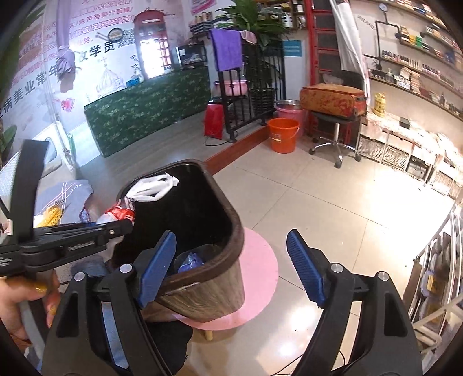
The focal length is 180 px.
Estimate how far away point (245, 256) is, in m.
0.512
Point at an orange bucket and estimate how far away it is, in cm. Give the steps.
Location: (282, 134)
Edge pixels: (269, 135), (297, 135)
Size in pixels = 297 - 269 = 28 px
True size ≈ 24.2 cm
Distance from the camera = focal length × true size / size in pixels = 180 × 24.2 / 28 = 155.6 cm
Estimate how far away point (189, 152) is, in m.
1.496
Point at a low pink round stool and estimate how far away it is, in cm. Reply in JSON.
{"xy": [255, 278], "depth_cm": 45.2}
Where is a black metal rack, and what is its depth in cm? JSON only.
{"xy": [249, 95], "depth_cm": 145.3}
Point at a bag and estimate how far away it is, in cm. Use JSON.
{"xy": [150, 189], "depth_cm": 22.1}
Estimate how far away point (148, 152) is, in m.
1.659
